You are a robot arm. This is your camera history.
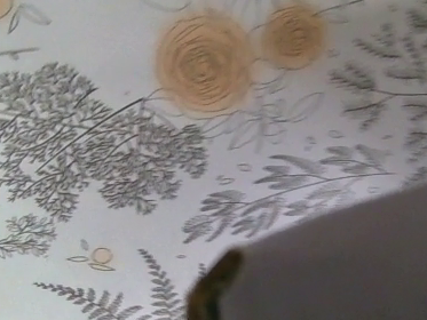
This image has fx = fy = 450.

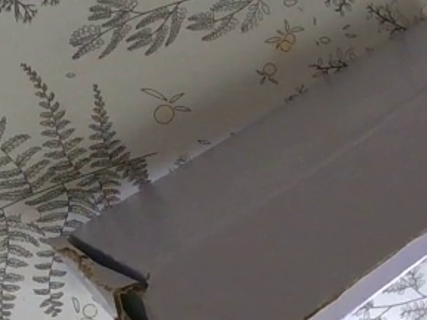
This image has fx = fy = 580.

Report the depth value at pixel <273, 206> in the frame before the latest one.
8.2 inches.
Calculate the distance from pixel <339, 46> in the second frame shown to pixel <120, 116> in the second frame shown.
4.2 inches.
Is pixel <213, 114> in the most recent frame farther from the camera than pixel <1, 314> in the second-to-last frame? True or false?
True.
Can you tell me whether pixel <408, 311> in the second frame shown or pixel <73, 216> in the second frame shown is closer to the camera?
Pixel <73, 216> in the second frame shown.
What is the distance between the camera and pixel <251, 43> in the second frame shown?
10.0 inches.
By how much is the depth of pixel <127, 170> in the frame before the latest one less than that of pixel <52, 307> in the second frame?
1.5 inches.
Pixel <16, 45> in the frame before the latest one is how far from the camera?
6.9 inches.
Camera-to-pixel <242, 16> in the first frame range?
7.6 inches.
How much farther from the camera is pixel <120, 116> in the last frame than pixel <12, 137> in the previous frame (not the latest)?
2.2 inches.
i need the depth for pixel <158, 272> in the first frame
7.8 inches.
